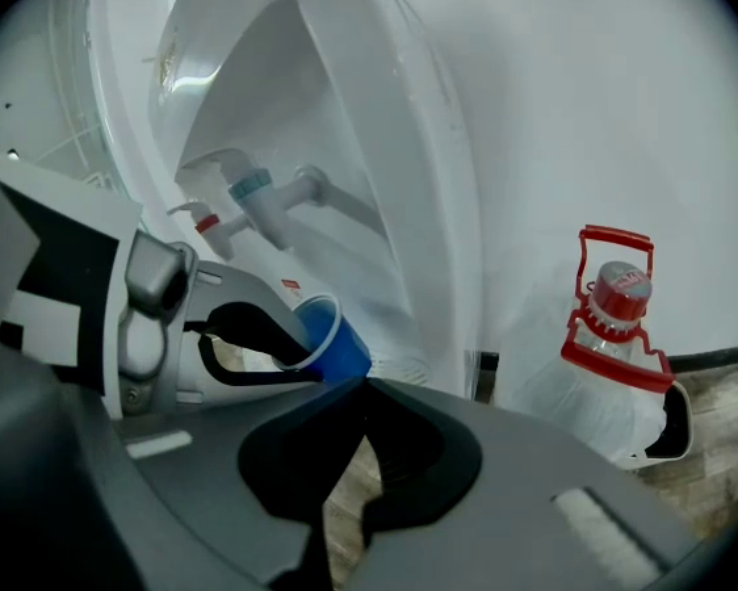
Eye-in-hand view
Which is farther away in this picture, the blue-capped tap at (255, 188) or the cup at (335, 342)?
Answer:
cup
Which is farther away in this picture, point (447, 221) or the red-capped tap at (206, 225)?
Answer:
red-capped tap at (206, 225)
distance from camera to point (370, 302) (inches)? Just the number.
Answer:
7.2
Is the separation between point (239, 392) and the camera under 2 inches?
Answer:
No
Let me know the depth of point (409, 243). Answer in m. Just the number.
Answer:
0.091
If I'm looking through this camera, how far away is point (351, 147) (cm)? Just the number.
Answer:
9.4
